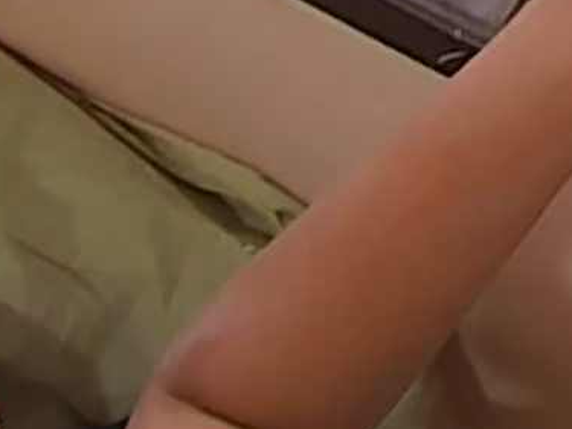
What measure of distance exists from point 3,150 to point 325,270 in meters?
0.632

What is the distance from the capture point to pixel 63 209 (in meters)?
0.935

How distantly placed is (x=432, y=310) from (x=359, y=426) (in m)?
0.060

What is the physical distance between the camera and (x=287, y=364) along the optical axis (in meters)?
0.380

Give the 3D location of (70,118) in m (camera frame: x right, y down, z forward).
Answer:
(-0.173, -0.077, 0.942)

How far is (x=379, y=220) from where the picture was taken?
13.79 inches

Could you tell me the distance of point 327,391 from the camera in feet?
1.268

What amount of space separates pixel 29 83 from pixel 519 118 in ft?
2.293

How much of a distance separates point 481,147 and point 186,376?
13.1 cm

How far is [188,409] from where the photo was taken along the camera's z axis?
1.289 ft

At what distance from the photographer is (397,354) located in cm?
38.0

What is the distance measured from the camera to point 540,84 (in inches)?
12.38

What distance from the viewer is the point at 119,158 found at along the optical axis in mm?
935

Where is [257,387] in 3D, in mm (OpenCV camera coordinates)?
(-10, 56, 386)

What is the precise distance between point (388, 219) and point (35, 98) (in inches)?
25.71

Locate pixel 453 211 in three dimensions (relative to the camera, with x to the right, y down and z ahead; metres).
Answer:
(0.046, -0.001, 0.334)

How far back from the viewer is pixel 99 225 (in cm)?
93.3
